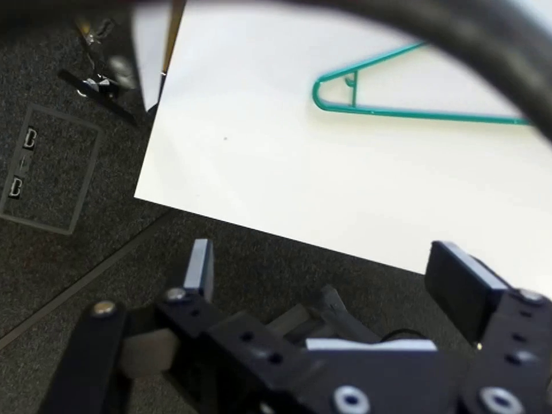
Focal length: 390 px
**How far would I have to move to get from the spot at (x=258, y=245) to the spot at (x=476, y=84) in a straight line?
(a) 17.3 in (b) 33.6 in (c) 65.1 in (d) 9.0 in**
b

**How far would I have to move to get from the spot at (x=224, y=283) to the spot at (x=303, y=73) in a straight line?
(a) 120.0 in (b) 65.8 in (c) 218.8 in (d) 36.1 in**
d

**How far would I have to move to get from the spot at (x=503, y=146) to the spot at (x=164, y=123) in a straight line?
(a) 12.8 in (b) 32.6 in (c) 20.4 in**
c

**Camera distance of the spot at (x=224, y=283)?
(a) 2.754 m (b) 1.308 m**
b

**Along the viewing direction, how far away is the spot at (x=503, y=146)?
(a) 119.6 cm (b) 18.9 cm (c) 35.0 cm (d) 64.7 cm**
d

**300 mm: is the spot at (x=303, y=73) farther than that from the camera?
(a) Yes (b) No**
a

